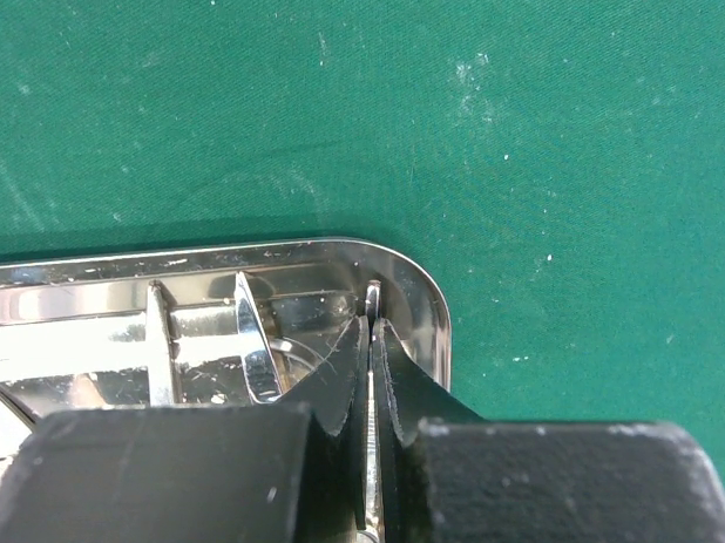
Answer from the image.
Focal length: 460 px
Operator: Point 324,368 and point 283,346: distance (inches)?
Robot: 2.1
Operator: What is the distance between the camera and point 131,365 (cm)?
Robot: 14.8
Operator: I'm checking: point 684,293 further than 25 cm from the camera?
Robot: No.
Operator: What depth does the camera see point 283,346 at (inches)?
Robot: 5.9
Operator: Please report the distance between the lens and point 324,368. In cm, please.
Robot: 10.1
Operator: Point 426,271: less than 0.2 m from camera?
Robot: Yes.
